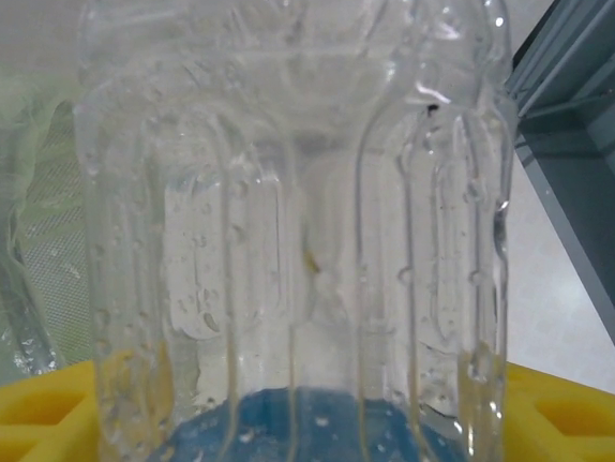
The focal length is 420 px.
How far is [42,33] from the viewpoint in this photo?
0.467 m

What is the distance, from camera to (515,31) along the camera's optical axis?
2.353 feet

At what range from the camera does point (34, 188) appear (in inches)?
13.67

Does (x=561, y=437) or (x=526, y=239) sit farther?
(x=526, y=239)

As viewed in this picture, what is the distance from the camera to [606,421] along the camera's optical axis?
6.7 cm

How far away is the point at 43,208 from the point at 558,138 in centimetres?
273.9

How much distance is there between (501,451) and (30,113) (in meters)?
0.228

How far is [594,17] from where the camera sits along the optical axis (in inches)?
64.63

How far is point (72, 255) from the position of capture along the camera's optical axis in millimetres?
393

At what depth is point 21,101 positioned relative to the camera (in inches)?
7.81

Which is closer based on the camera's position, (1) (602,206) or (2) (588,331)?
(2) (588,331)

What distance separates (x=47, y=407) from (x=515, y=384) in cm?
8.3

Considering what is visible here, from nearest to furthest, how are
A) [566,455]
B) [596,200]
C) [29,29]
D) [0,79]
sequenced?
[566,455] < [0,79] < [29,29] < [596,200]

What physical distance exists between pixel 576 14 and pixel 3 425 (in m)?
2.195

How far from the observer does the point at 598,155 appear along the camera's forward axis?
2.133 metres

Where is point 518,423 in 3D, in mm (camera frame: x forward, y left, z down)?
(66, -33, 30)

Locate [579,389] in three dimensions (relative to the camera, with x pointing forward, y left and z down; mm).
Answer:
(72, -47, 27)

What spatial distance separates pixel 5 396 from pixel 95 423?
1.7cm

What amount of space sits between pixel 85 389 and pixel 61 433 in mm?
13

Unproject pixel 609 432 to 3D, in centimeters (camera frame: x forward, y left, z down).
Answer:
(6.6, -4.8, 3.2)

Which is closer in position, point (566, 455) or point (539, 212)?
point (566, 455)

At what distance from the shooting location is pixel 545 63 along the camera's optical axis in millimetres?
2076

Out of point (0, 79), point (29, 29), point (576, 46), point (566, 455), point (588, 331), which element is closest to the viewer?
point (566, 455)
